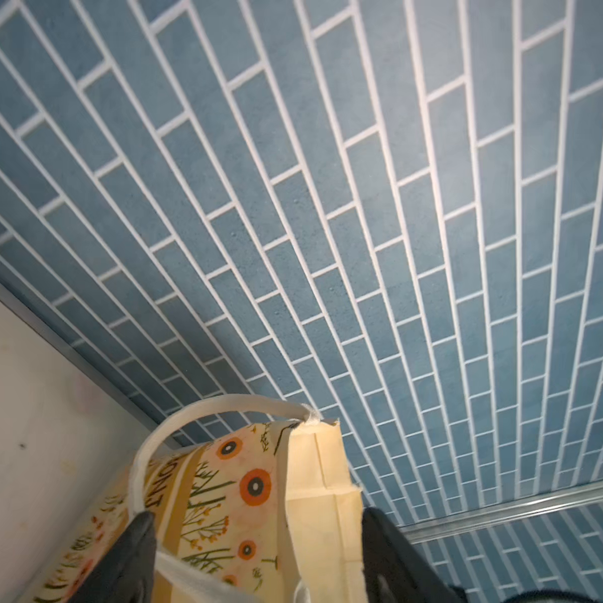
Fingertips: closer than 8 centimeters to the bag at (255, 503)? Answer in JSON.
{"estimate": false}

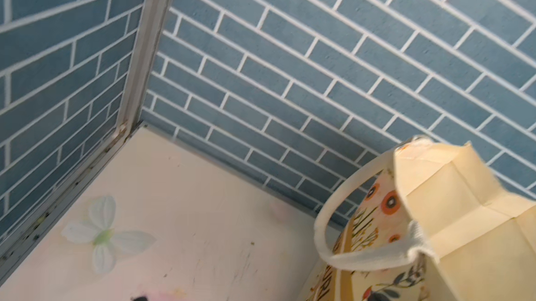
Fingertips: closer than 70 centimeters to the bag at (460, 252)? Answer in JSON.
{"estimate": true}

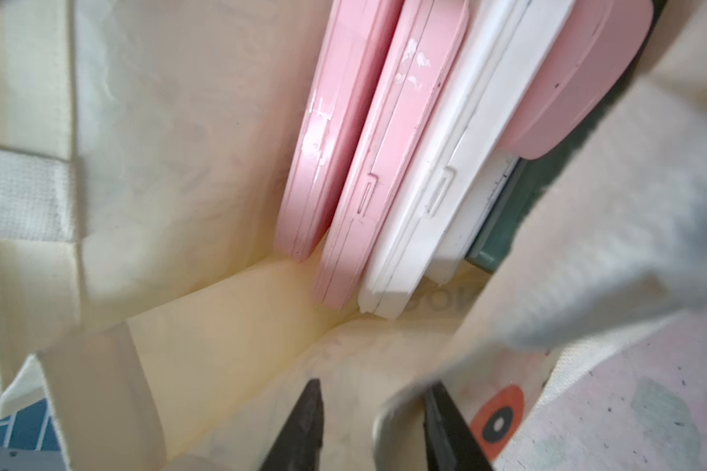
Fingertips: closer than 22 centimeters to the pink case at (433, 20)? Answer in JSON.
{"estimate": true}

